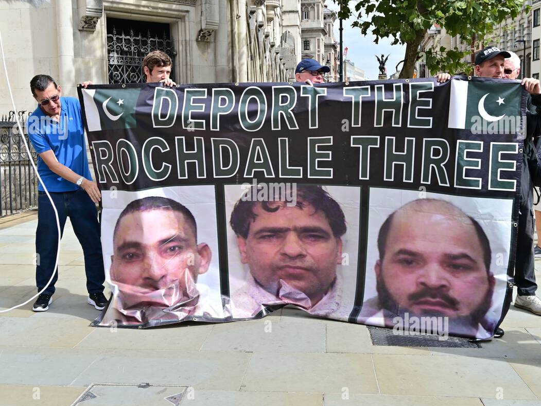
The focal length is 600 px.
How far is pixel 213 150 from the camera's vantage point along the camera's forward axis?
17.8ft

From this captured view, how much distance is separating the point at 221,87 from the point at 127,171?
113 cm

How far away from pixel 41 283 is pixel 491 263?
4120 millimetres

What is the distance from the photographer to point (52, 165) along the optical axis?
546 centimetres

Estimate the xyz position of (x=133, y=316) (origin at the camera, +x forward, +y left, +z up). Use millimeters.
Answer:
(5264, 1201, -991)

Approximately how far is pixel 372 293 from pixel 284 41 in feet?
154

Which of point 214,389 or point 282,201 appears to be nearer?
point 214,389

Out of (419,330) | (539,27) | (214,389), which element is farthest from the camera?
(539,27)

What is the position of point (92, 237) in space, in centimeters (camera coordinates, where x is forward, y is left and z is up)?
(575, 170, -33)

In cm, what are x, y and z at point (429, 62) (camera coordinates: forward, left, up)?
(1367, -358, 316)

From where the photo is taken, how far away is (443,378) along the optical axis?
13.1 feet

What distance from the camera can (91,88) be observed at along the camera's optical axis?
5536 mm

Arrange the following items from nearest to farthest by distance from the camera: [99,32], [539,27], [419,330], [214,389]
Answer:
[214,389], [419,330], [99,32], [539,27]

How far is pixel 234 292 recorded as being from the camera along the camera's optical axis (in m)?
5.44

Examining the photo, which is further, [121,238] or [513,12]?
[513,12]

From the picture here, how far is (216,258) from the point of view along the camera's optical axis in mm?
5441

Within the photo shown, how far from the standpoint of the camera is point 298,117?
529 centimetres

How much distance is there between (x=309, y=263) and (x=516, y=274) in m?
1.99

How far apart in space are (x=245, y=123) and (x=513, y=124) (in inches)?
87.9

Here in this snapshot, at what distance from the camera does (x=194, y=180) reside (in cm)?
545

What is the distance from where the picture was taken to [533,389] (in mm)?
3811

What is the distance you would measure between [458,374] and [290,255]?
6.11 ft

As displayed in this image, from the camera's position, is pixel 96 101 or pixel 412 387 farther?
pixel 96 101
